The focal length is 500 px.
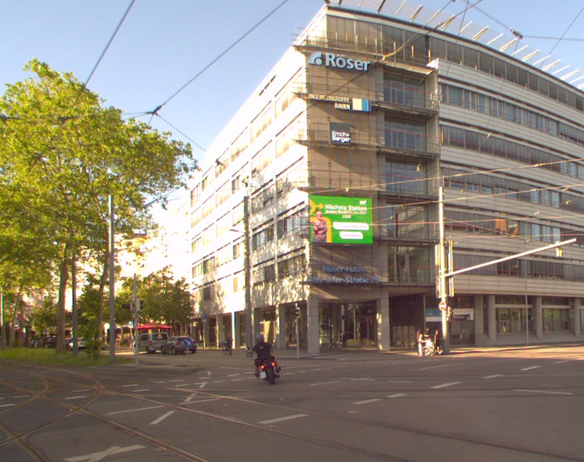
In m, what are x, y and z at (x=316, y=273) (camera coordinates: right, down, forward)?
(1.89, 2.93, 35.97)

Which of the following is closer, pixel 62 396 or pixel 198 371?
pixel 62 396

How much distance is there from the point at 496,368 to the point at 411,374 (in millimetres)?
3627

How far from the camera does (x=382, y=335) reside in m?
35.8

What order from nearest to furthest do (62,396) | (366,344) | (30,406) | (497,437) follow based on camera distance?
(497,437)
(30,406)
(62,396)
(366,344)

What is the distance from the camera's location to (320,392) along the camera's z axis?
38.5 feet

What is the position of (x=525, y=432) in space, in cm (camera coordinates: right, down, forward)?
(315, 263, 602)

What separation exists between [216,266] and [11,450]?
51.8 meters

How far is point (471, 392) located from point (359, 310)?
3117cm

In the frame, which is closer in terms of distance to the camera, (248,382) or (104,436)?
(104,436)

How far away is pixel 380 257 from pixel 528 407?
29.1m

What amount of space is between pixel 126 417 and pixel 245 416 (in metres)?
2.23

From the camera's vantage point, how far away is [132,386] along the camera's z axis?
15.3 metres

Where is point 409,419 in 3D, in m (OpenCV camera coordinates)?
(1.89, 2.96, 7.54)

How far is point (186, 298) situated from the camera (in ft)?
192

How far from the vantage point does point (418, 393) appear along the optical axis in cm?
1075

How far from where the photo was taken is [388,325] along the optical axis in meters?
36.0

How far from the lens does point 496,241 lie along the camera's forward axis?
128 ft

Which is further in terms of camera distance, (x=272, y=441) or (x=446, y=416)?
(x=446, y=416)

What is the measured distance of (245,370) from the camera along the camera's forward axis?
772 inches

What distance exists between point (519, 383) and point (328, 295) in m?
24.2

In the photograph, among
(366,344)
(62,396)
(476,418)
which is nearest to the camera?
(476,418)

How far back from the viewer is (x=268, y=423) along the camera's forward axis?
7855 mm
